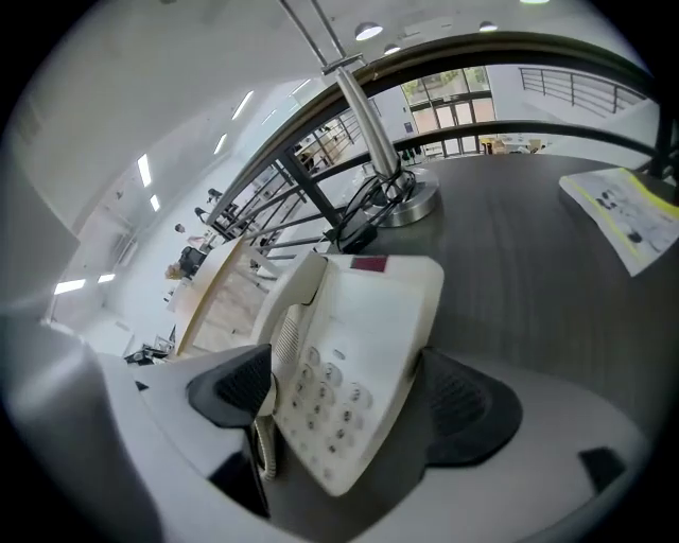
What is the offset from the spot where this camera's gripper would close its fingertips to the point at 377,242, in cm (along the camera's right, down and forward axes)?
(6.8, -10.3, 15.8)

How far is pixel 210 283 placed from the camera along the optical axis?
30.61 inches

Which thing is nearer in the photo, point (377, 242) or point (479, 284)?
point (479, 284)

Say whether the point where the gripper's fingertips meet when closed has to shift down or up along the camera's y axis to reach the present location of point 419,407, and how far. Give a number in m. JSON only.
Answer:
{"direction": "down", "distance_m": 0.076}

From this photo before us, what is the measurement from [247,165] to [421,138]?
0.733 m

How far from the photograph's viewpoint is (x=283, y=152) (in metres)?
0.514

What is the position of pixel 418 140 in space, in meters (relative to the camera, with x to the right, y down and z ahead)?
(0.223, -0.379, 0.357)

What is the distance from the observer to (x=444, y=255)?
18.9 centimetres

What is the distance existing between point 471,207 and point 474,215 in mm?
21

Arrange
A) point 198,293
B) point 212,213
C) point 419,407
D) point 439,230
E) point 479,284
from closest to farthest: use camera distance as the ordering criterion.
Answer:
1. point 419,407
2. point 479,284
3. point 439,230
4. point 198,293
5. point 212,213

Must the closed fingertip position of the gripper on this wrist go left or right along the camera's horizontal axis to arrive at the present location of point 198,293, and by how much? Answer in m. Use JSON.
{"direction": "left", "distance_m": 0.935}

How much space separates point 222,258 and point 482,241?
1257 mm

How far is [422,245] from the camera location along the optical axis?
215 mm

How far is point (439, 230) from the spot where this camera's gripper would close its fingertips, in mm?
218

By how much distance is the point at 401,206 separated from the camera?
24.1 centimetres

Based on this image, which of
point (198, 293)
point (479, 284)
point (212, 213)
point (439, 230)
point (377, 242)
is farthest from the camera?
point (212, 213)

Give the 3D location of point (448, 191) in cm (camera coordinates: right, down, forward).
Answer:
(19.6, -14.7, 24.2)

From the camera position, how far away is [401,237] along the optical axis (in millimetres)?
243

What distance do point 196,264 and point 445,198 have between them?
14.932 ft

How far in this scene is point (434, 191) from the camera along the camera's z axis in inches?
8.84

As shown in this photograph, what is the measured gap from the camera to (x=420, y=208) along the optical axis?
231 millimetres

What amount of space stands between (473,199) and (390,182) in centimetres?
14.2

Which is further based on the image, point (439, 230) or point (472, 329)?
point (439, 230)

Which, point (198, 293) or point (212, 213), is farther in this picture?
point (212, 213)

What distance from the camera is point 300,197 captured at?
99.72 inches

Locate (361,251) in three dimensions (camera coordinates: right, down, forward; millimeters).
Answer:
(34, -34, 271)

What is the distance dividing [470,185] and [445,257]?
175 mm
